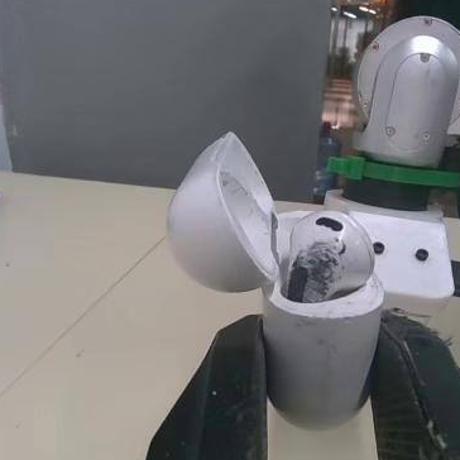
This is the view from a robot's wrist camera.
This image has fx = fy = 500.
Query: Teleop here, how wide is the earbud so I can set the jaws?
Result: 14 millimetres.
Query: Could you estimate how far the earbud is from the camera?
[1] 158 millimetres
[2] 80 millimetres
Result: [2]
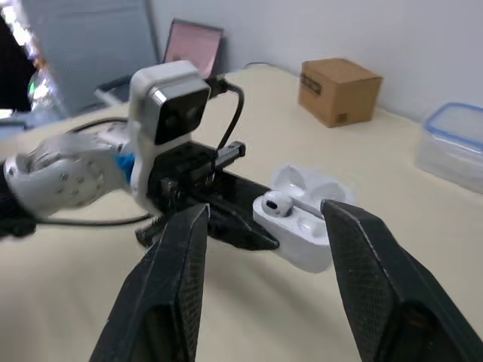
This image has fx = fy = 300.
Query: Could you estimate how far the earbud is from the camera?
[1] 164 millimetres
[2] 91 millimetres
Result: [1]
